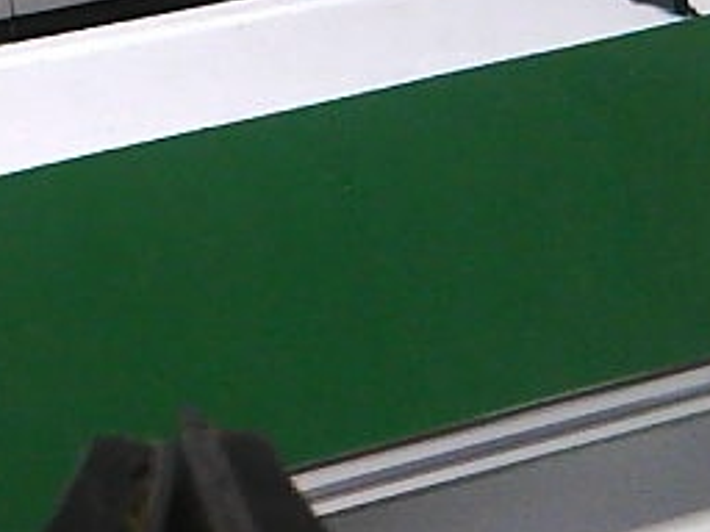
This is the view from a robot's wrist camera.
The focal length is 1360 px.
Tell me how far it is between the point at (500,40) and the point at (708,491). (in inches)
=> 10.2 in
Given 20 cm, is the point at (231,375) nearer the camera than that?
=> No
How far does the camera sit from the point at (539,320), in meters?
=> 0.407 m
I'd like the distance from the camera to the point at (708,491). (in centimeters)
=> 43.9 cm
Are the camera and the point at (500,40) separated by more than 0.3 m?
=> Yes
